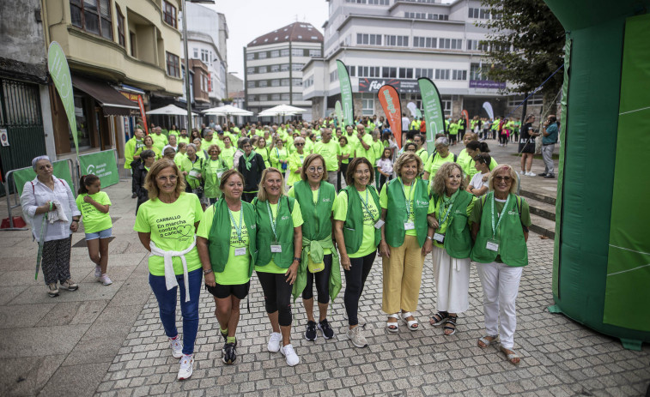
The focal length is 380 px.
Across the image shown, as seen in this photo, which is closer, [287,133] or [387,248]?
[387,248]

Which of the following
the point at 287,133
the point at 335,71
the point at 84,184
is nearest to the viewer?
the point at 84,184

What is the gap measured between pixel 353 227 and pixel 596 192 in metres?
2.55

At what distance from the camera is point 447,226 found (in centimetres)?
412

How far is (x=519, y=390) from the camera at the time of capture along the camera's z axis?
3.32 meters

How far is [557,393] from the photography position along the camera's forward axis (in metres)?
3.28

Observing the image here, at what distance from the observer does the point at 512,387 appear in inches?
132

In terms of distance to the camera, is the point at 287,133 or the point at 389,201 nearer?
the point at 389,201

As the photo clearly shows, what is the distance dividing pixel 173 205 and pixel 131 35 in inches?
846

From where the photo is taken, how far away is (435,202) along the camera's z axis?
4246 millimetres

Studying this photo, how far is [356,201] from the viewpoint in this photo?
3.91 m

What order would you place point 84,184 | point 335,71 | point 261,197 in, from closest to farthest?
point 261,197 → point 84,184 → point 335,71

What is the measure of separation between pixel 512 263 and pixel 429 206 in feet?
3.26

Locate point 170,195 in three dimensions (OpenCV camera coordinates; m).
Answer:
(-1.39, -0.02, 3.46)

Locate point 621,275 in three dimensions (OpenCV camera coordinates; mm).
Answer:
(2981, 778, 3865)

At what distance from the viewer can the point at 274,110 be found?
2525 centimetres

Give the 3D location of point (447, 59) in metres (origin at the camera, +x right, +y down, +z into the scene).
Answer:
(15.31, -17.35, 47.91)

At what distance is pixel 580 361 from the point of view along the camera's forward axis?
12.2 ft

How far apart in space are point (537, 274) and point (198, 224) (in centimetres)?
507

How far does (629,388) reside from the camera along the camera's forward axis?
3340mm

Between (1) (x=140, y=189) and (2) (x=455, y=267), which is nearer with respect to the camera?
(2) (x=455, y=267)

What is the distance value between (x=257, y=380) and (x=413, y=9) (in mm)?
57590

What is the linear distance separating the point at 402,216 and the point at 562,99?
2458 millimetres
